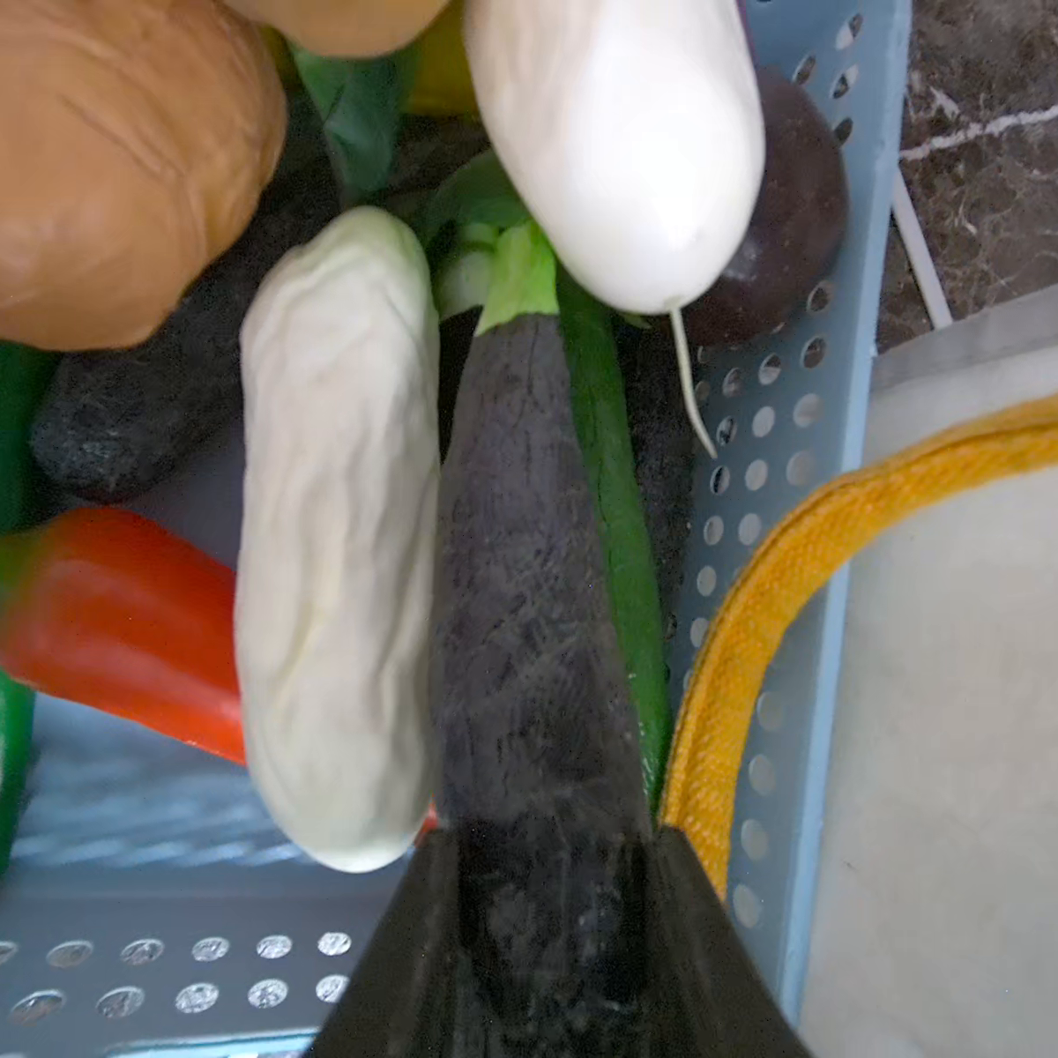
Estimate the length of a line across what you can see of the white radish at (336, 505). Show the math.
Real size ≈ 11.1 cm
Opposite edges: (333, 866), (340, 216)
Apparent size = √((340 - 333)² + (866 - 216)²) = 650 px
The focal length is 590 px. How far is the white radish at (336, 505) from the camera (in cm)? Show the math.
Distance from the camera = focal length × real size / apparent size = 590 × 11.1 / 650 = 10.1 cm
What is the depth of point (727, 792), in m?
0.137
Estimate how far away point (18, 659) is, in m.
0.125
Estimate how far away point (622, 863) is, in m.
0.077
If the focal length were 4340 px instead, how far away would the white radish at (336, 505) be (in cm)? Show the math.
Distance from the camera = focal length × real size / apparent size = 4340 × 11.1 / 650 = 74.1 cm
